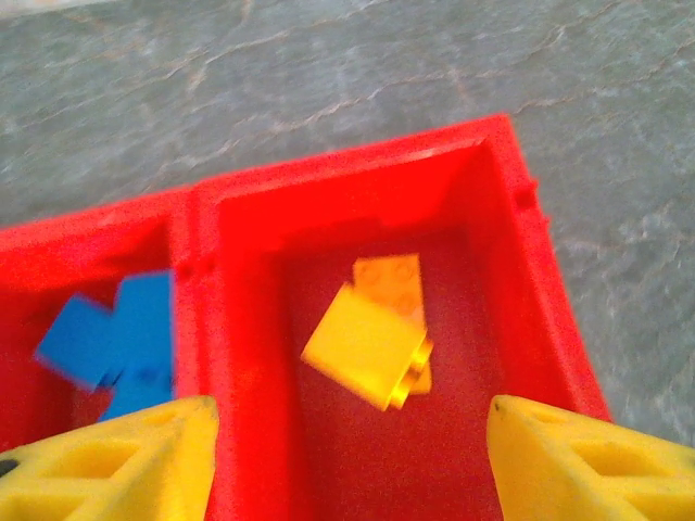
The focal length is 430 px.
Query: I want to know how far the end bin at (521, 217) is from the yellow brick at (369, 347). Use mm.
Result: 73
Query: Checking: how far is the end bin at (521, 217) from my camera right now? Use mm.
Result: 140
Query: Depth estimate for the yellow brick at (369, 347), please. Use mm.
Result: 163
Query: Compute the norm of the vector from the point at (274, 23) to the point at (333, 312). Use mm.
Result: 219
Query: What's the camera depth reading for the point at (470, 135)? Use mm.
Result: 151
